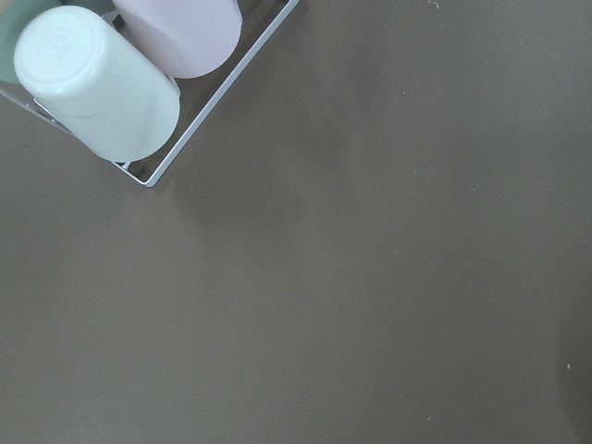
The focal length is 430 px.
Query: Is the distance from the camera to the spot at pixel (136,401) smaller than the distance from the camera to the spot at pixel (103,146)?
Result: nope
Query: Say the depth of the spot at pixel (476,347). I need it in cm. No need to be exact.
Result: around 37 cm
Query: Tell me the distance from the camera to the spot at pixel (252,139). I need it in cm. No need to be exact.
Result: around 39 cm
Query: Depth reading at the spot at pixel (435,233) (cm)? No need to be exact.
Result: around 38 cm
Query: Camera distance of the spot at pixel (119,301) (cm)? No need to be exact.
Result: around 38 cm
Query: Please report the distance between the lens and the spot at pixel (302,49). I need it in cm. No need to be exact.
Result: around 39 cm
